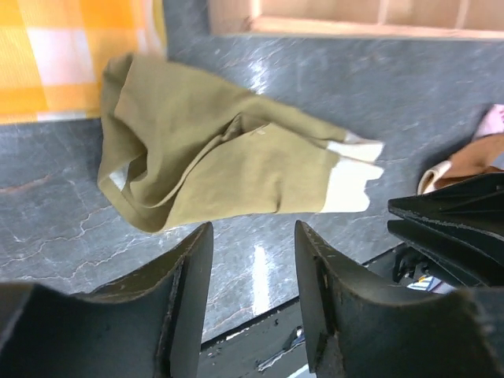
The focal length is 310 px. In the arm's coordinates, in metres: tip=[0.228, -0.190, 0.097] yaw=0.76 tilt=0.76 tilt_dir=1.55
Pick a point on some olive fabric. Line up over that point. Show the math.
Olive fabric: at (200, 149)
Where the gripper would land: (187, 182)
Offset right in the image ≈ 0.011 m
Offset up in the image ≈ 0.021 m
Image right, in the arm's axes = (cos(yaw), sin(yaw)) = (cos(0.76), sin(0.76)) = (0.725, 0.689)
Image up, in the arm's axes = (-sin(yaw), cos(yaw)) = (-0.689, 0.725)
Move = offset right × image right + offset up × image up = 0.011 × (0.725, 0.689) + 0.021 × (-0.689, 0.725) = (-0.006, 0.023) m
Target = tip + move = (0.228, -0.190) + (-0.006, 0.023) = (0.222, -0.167) m
Length of the move = √((-0.006)² + 0.023²) = 0.024 m
Lined up before moving (within 0.02 m)? 0.024 ≥ 0.02, so no
